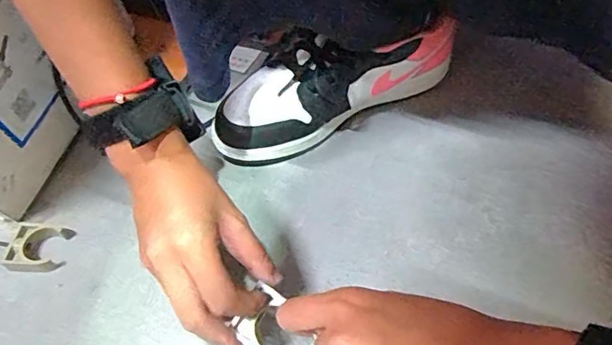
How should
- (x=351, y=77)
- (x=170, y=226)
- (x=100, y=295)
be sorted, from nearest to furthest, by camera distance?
(x=170, y=226)
(x=100, y=295)
(x=351, y=77)

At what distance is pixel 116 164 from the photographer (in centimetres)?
31.4

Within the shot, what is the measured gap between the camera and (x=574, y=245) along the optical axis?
1.314 ft

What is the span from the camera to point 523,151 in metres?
0.45

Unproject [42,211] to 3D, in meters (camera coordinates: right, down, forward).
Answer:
(-0.240, 0.036, 0.427)

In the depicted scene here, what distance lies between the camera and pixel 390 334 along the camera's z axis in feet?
0.74

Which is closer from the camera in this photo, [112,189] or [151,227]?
[151,227]

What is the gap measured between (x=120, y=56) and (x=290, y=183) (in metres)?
0.19

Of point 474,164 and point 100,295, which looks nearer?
point 100,295

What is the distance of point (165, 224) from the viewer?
0.29 meters

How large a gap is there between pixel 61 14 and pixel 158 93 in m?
0.07

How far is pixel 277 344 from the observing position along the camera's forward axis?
35.1 cm

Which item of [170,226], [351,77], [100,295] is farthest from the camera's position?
[351,77]

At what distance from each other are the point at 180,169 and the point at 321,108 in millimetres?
161

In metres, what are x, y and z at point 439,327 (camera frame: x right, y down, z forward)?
(0.064, 0.074, 0.228)

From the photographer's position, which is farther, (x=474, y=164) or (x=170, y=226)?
(x=474, y=164)

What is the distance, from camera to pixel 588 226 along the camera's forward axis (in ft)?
1.34

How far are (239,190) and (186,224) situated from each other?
15.1 centimetres

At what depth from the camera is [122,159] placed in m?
0.31

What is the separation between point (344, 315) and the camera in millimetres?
237

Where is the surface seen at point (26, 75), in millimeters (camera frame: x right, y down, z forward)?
(-226, -79, 382)

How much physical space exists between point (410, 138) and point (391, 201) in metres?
0.08

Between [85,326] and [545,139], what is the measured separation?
0.43 metres
